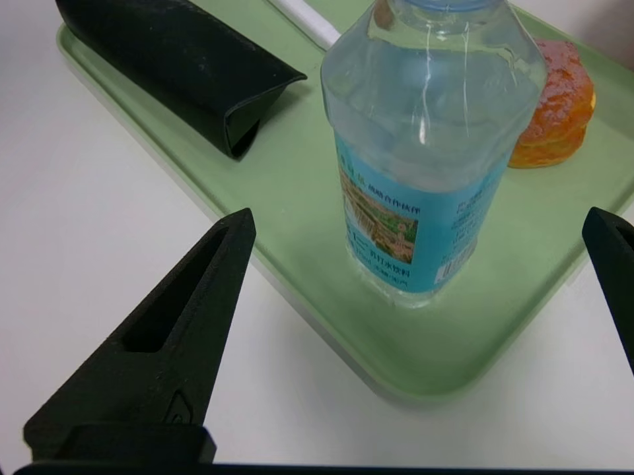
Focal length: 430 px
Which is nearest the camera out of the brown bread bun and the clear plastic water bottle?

The clear plastic water bottle.

